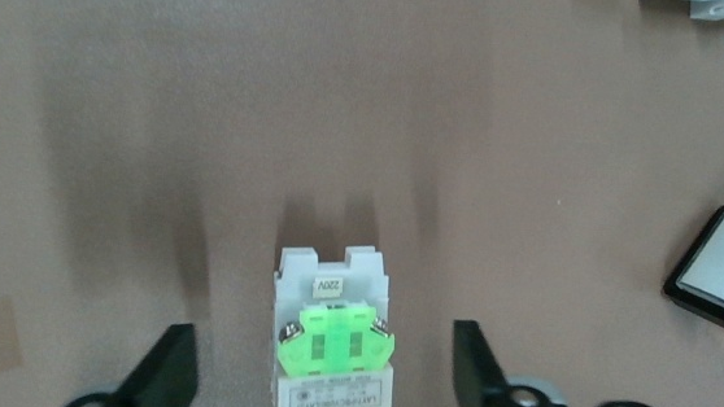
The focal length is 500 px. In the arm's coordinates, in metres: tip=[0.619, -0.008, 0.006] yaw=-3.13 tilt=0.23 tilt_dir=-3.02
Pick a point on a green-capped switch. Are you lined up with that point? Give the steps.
Green-capped switch: at (335, 340)
Spot straight below the gripper: (326, 338)
Error right in the image ≈ 0.000 m
Error up in the image ≈ 0.004 m
Image right, in the arm's axes = (cos(yaw), sin(yaw)) = (cos(-3.13), sin(-3.13)) = (-1.000, -0.012)
Image up, in the arm's axes = (-sin(yaw), cos(yaw)) = (0.012, -1.000)
Move = error right · image right + error up · image up = 0.000 · (-1.000, -0.012) + 0.004 · (0.012, -1.000) = (0.000, -0.004) m
Goal = tip + move = (0.619, -0.008) + (0.000, -0.004) = (0.619, -0.012) m
Distance to move = √(0.000² + (-0.004)²) = 0.004 m
Lined up (within 0.02 m)? 0.004 < 0.02, so yes
